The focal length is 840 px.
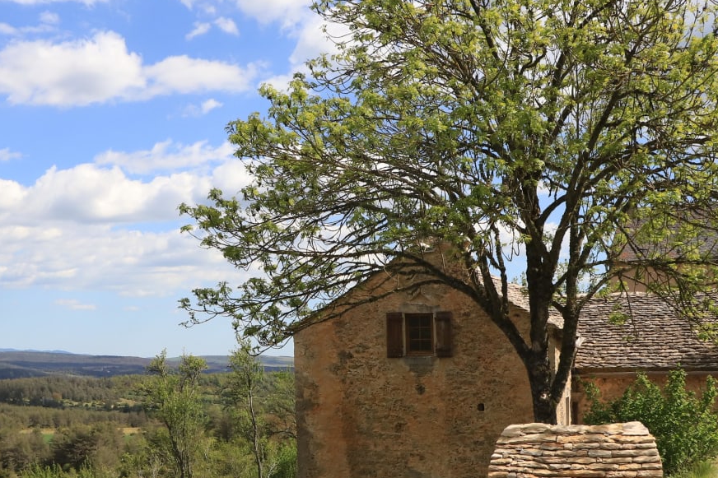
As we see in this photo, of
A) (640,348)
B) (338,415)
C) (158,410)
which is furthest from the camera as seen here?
(158,410)

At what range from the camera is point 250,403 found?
5176 centimetres

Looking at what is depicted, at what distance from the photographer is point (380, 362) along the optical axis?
21.2 m

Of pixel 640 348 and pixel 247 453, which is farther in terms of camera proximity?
pixel 247 453

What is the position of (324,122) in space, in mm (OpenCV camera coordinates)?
(-641, -2069, 15099)

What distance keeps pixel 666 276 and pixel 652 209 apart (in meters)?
2.63

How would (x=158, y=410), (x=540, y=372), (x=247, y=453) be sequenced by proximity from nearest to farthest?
(x=540, y=372) → (x=158, y=410) → (x=247, y=453)

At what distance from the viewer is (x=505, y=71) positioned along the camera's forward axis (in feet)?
50.2

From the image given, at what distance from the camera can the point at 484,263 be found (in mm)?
16009

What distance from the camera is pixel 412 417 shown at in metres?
21.0

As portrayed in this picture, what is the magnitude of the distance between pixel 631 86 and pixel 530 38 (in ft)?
6.49

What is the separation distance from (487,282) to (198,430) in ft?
117

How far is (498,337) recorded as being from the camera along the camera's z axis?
831 inches

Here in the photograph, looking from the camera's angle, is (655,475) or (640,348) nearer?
(655,475)

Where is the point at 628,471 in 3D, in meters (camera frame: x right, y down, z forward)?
(4.22, 3.70, 13.98)

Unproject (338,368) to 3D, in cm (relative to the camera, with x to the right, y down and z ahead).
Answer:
(-55, 327, 2121)

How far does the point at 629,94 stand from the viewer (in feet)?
50.8

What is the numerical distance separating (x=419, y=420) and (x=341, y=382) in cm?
211

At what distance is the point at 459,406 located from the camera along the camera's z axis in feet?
68.8

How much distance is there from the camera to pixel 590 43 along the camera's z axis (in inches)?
584

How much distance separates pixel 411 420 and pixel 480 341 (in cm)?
259

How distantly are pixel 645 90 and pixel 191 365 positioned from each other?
3925 cm

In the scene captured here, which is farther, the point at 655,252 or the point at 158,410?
the point at 158,410
